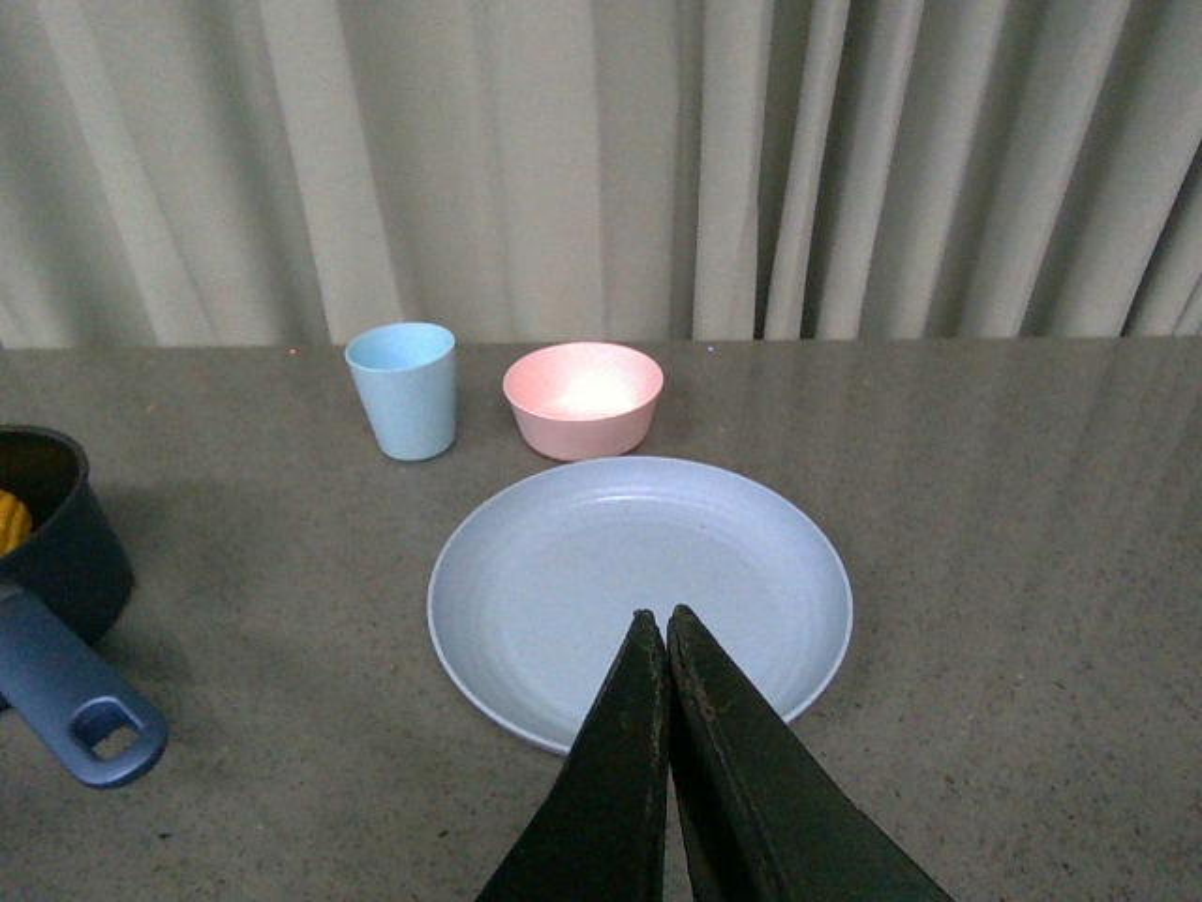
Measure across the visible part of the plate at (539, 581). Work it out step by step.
Real span ~ 22.1 cm
Opposite edges: (431, 628), (841, 567)
Span in the image = sqrt((841 - 431)**2 + (628 - 567)**2) = 415 px
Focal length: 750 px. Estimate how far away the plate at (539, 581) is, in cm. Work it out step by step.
Depth = focal length * real span / span in the image = 750 * 22.1 / 415 = 39.9 cm
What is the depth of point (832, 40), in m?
0.57
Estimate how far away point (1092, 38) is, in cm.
56.7
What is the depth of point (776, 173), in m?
0.65
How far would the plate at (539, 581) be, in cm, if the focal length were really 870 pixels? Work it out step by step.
Depth = focal length * real span / span in the image = 870 * 22.1 / 415 = 46.3 cm
